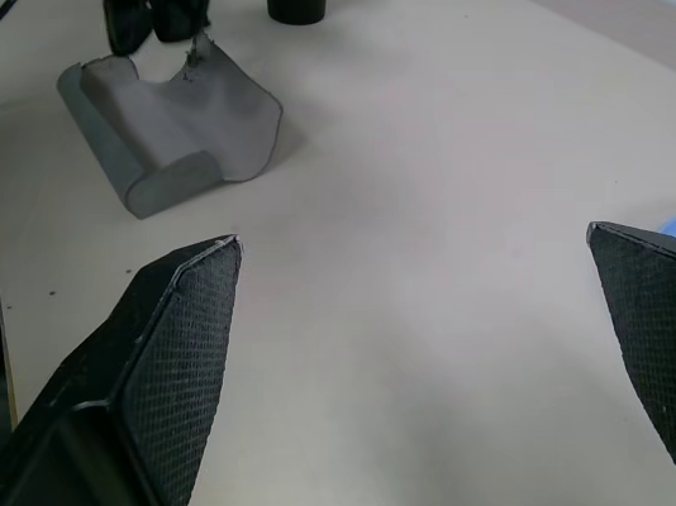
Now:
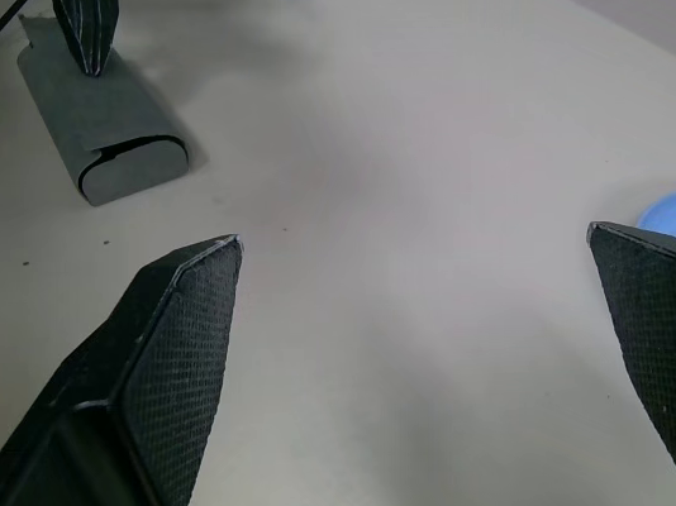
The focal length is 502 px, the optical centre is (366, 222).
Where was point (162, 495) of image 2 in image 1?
on the gripper
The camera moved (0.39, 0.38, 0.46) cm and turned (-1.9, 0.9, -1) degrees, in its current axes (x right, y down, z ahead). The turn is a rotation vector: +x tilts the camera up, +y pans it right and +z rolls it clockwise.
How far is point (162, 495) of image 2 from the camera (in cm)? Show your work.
Match in image 1: it moves with the camera, so can't triangulate
Depth ~ 6.4 cm
